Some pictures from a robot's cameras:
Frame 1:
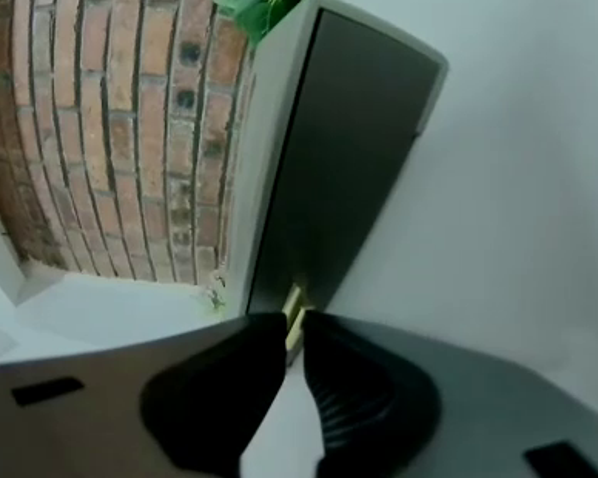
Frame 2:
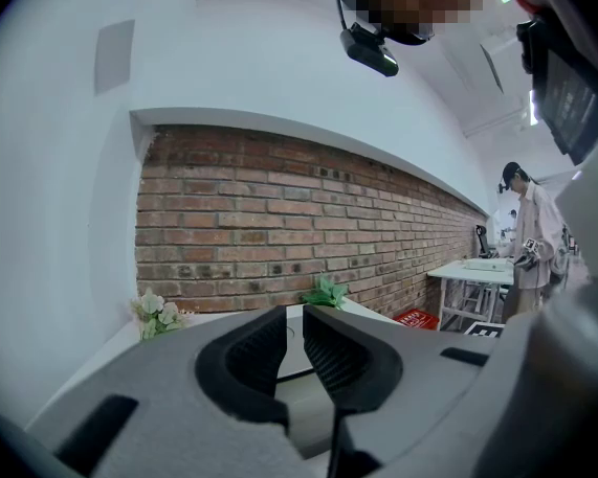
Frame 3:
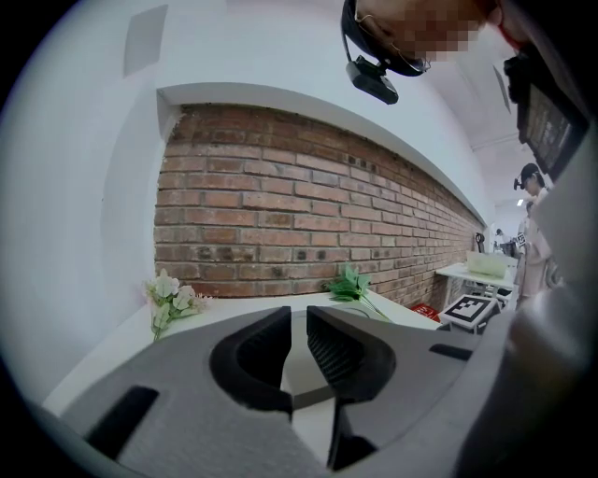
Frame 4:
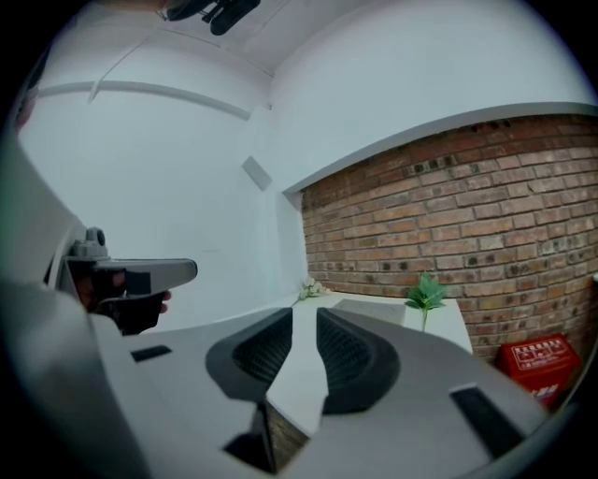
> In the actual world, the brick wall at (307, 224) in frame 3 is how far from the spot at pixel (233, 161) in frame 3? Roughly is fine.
336 mm
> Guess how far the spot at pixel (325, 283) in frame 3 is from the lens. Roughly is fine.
524 mm
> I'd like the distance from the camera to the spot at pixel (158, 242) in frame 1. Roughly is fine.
516 mm
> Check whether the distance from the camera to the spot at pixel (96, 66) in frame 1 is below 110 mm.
no
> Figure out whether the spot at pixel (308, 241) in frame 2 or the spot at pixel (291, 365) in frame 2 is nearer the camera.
the spot at pixel (291, 365) in frame 2
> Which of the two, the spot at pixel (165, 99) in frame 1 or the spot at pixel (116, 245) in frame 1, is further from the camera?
the spot at pixel (116, 245) in frame 1
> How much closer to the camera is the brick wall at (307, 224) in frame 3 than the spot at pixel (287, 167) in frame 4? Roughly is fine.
349 mm
